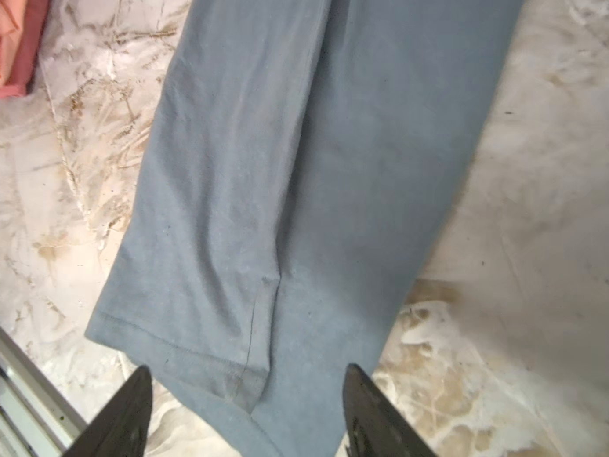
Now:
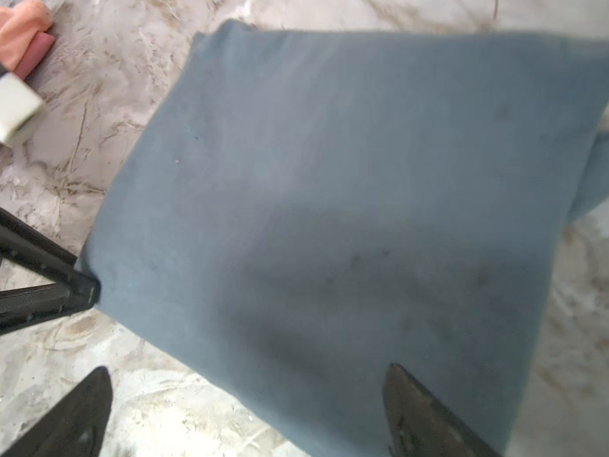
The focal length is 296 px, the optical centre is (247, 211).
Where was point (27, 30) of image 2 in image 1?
out of view
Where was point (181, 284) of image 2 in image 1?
moved
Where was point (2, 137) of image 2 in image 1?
moved
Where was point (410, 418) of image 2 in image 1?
on the gripper
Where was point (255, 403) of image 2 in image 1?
moved
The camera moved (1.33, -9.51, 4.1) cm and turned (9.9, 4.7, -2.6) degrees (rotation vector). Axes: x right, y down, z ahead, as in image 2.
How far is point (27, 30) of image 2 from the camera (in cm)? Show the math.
Same point in image 1: out of view, so can't triangulate
Depth by eye: about 32.2 cm
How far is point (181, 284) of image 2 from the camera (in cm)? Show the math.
Same point in image 1: it moved, so can't triangulate
Depth by eye: about 15.8 cm
